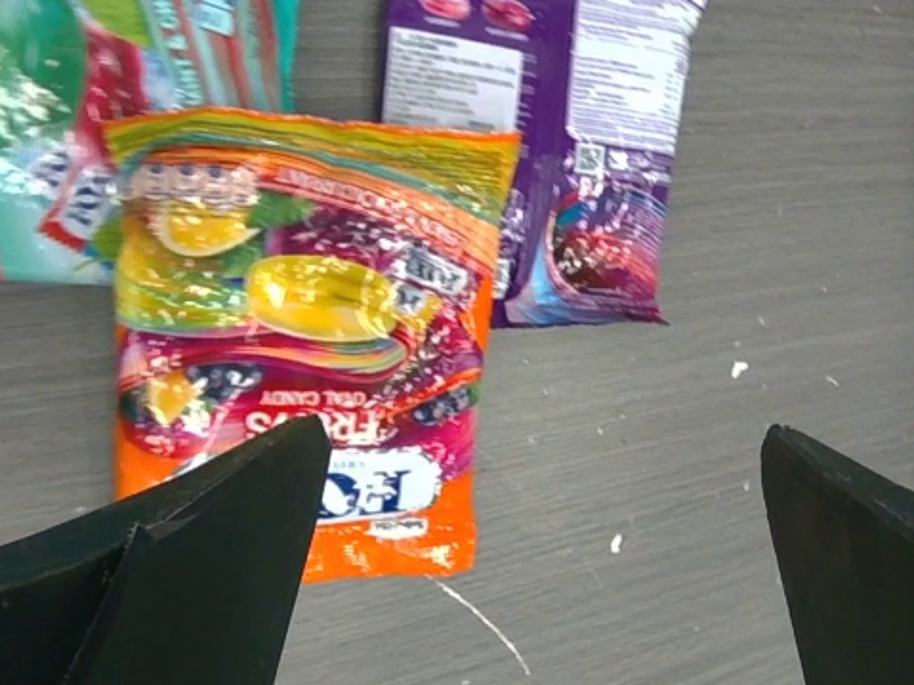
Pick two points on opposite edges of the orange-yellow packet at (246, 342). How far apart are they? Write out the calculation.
Physical size ≈ 12.5 cm
Endpoints: (118, 331), (481, 363)
Apparent size = sqrt((481 - 118)^2 + (363 - 331)^2) = 364 px
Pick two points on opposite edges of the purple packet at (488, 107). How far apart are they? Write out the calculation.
Physical size ≈ 12.1 cm
Endpoints: (384, 105), (678, 112)
Apparent size = sqrt((678 - 384)^2 + (112 - 105)^2) = 294 px
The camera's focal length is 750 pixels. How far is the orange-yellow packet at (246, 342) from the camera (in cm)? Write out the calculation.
Depth = focal length * physical size / apparent size = 750 * 12.5 / 364 = 25.8 cm
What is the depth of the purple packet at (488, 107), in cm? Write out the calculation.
Depth = focal length * physical size / apparent size = 750 * 12.1 / 294 = 30.9 cm
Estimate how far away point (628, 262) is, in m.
0.320
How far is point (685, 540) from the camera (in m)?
0.378
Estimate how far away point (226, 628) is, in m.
0.104
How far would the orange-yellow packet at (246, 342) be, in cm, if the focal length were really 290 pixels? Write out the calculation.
Depth = focal length * physical size / apparent size = 290 * 12.5 / 364 = 10.0 cm
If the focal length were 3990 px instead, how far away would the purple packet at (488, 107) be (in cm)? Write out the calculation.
Depth = focal length * physical size / apparent size = 3990 * 12.1 / 294 = 164.2 cm
